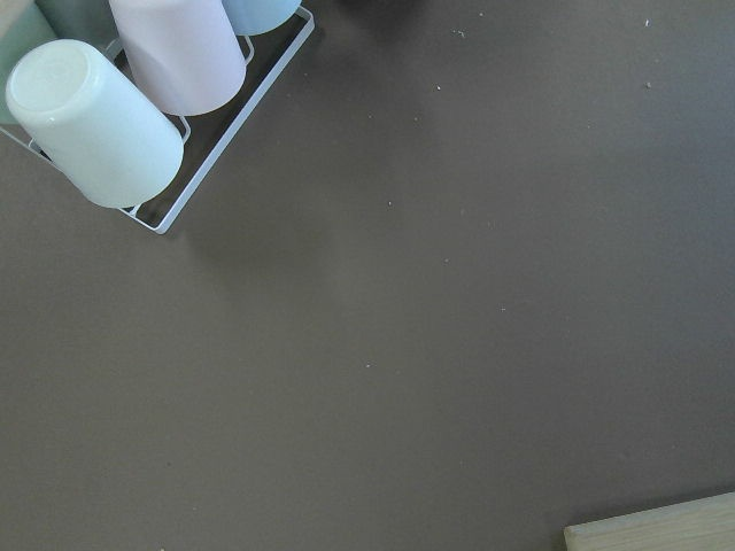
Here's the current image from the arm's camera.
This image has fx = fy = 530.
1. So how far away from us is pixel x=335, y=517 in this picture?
40.2cm
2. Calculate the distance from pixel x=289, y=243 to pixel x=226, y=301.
6.8cm
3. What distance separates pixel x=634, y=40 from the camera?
46.6cm
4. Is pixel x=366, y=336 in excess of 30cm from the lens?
yes
